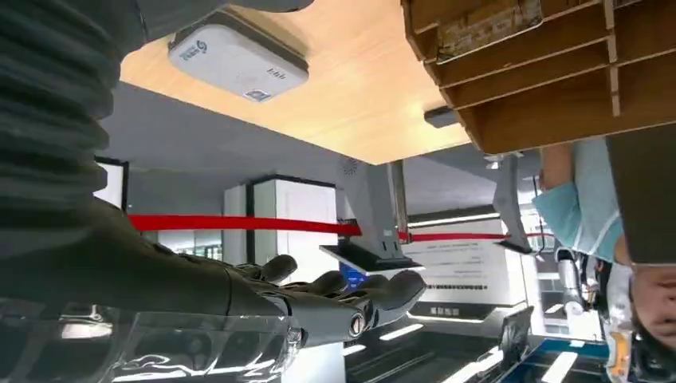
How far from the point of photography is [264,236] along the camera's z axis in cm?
327.2

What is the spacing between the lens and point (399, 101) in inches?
19.22

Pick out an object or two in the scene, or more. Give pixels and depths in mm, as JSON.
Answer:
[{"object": "sensor", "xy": [237, 61], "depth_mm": 332}]

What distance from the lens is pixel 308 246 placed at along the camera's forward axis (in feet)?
10.747

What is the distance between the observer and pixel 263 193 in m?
3.223

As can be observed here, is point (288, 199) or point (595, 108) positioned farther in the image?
point (288, 199)

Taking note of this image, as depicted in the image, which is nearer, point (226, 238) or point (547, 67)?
point (547, 67)

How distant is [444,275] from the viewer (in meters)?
5.083

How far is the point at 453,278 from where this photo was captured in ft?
16.426

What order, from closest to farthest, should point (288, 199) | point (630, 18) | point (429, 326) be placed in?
point (630, 18) → point (288, 199) → point (429, 326)

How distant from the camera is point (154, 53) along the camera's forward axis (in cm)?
34.8

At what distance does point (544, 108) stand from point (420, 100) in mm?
224

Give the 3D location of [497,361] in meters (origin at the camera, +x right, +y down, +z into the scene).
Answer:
(1.381, 1.461, 2.982)

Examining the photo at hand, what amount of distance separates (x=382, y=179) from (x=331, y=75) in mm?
1206

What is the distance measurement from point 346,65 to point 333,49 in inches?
1.19

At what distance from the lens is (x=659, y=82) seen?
24.0 cm

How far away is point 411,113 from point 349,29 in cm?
21.8

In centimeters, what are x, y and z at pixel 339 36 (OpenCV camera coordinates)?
(0.1, -15.9, 34.6)
